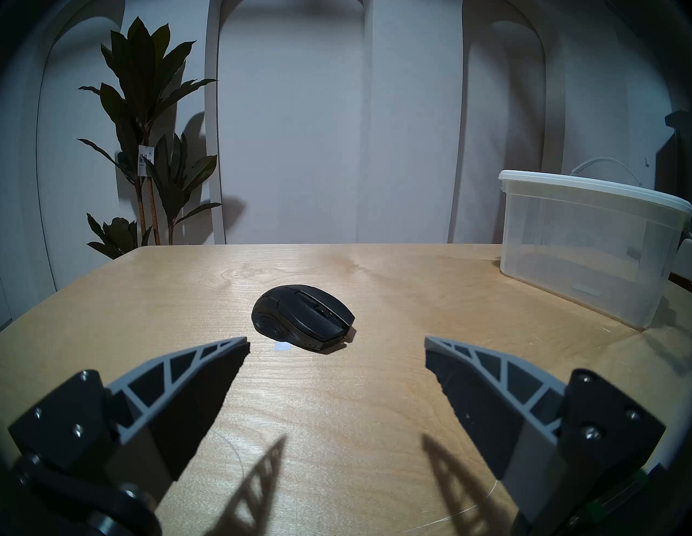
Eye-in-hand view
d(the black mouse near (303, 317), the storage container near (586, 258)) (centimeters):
37
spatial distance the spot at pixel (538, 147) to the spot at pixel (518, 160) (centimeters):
20
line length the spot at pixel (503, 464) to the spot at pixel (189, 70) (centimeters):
159
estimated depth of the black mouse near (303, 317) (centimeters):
24
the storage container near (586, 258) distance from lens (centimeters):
31
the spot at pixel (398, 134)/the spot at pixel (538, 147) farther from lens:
spot at pixel (538, 147)
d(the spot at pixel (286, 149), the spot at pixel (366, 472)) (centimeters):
152
